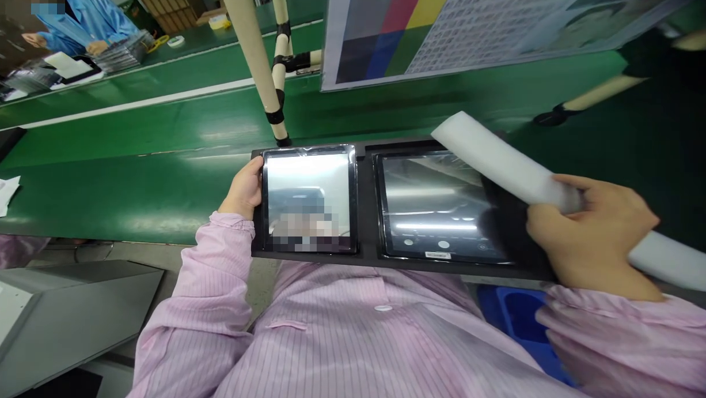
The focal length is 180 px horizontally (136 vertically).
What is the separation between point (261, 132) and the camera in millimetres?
430

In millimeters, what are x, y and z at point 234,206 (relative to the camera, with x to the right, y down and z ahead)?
(-187, 19, 256)

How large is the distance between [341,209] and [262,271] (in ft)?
3.132

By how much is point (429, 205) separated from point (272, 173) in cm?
27.1

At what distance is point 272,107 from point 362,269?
1.362ft

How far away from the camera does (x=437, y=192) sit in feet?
1.297

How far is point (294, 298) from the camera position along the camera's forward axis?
0.252 m

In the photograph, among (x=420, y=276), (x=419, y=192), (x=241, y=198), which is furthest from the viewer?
(x=420, y=276)

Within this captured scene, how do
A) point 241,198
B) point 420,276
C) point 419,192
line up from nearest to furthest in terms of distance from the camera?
point 241,198, point 419,192, point 420,276

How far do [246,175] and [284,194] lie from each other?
3.22 inches

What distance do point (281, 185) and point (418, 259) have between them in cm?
26.5

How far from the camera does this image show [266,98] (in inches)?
10.06

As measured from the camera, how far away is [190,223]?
30.9 centimetres

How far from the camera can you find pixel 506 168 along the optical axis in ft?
1.174

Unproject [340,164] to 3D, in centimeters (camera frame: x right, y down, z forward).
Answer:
(-2.0, -7.7, 32.2)

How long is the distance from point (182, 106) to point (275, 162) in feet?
1.655

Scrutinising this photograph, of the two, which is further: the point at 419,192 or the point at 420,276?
the point at 420,276

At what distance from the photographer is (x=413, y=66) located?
272 millimetres

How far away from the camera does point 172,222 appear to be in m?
0.300

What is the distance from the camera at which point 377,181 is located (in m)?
0.384

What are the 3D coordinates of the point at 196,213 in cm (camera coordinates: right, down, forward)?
(-34.7, 4.9, 32.0)

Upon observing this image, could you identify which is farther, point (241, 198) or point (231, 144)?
point (231, 144)
